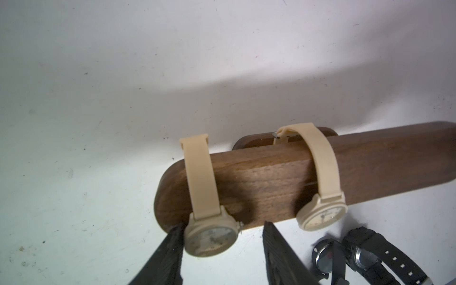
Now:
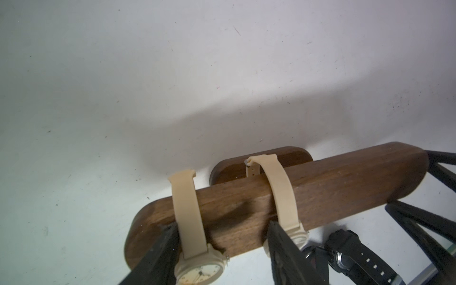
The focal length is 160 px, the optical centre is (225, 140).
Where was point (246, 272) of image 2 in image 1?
[259, 253]
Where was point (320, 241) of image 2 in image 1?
[338, 235]
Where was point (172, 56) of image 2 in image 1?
[215, 16]
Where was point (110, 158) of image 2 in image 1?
[141, 111]
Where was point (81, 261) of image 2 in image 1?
[100, 211]
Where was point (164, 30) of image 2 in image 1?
out of view
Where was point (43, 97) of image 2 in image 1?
[85, 38]
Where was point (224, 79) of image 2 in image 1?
[264, 49]
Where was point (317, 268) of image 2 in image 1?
[334, 262]
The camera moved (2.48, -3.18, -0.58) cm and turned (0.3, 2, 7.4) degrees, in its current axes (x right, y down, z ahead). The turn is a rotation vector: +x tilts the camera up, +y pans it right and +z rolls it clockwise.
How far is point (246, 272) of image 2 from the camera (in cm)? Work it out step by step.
In image 1: (259, 253)
Lens distortion: small, but non-square pixels can throw off triangulation
Depth by eye ~ 20.4 cm
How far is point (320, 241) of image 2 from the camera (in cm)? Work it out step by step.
In image 1: (338, 235)
Lens distortion: small, but non-square pixels can throw off triangulation
Depth by eye ~ 22.8 cm
